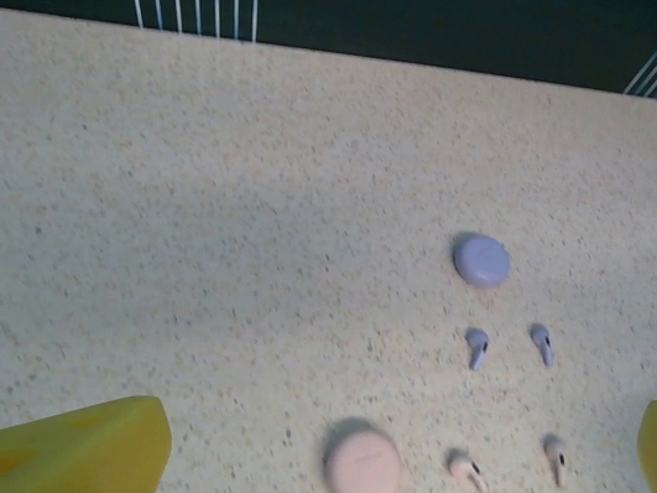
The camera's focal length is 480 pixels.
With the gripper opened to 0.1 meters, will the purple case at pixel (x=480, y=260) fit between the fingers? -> yes
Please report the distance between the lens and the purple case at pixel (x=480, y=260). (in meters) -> 0.419
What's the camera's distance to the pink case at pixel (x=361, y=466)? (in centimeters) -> 30.5
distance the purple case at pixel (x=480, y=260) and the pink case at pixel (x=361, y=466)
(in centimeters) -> 19.6
